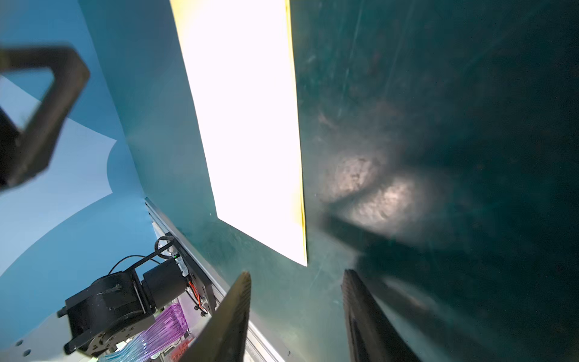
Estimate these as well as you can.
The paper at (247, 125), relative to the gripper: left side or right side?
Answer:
left
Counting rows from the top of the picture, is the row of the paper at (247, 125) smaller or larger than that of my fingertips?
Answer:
smaller
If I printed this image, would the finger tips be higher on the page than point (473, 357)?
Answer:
yes
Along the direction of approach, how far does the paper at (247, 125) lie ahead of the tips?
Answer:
5.9 cm
